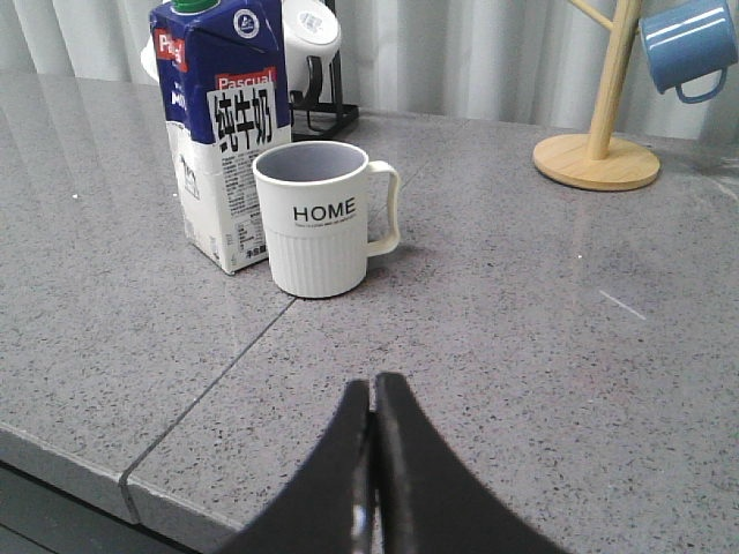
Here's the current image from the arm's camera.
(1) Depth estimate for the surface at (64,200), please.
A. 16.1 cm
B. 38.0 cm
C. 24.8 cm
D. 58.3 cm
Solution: D. 58.3 cm
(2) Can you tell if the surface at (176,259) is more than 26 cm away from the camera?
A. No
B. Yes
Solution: B. Yes
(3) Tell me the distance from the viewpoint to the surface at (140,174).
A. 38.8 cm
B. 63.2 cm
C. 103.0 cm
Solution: B. 63.2 cm
